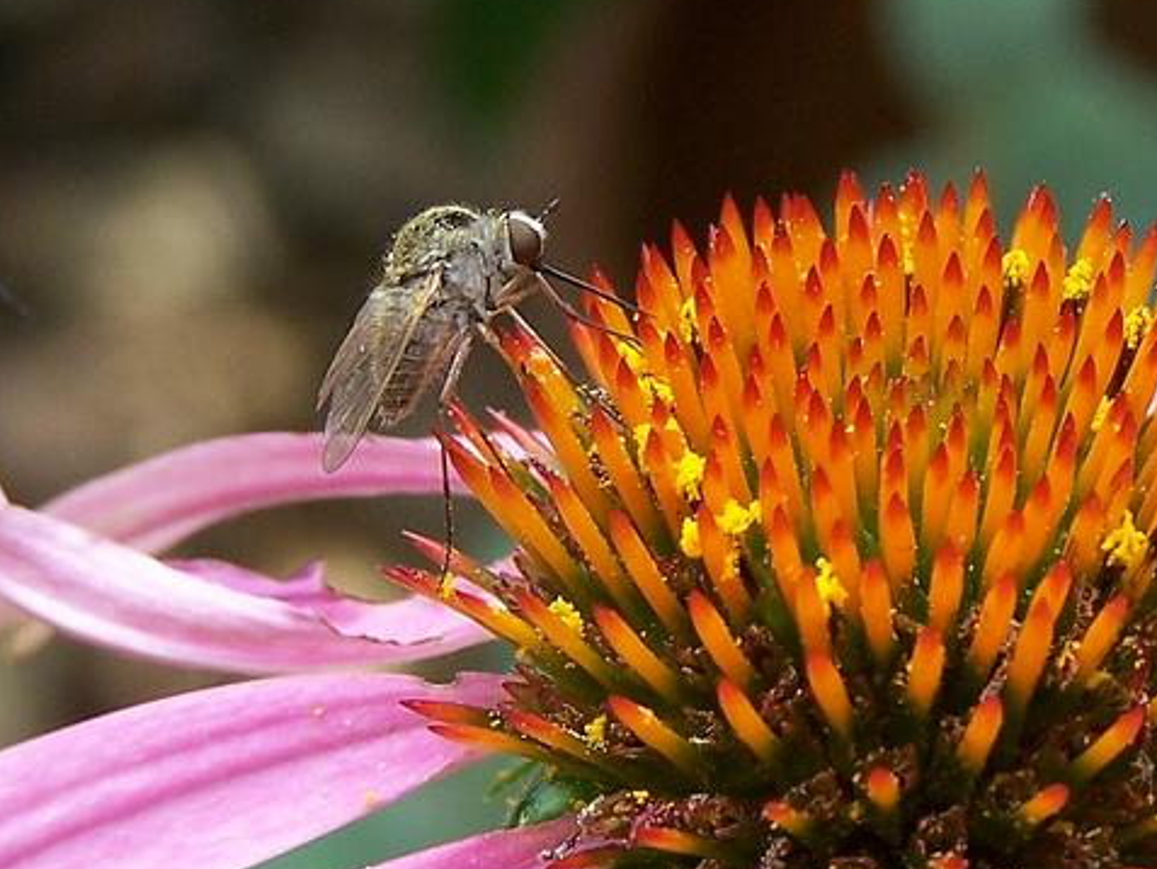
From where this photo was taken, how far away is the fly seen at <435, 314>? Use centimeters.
13.2 cm
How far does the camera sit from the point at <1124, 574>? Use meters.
0.124 m
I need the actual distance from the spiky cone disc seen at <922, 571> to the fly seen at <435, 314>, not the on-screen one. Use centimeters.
2.1 cm
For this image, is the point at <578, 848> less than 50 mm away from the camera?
No
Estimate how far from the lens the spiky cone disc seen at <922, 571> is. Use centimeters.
12.5 cm
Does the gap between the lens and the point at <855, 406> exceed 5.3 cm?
Yes
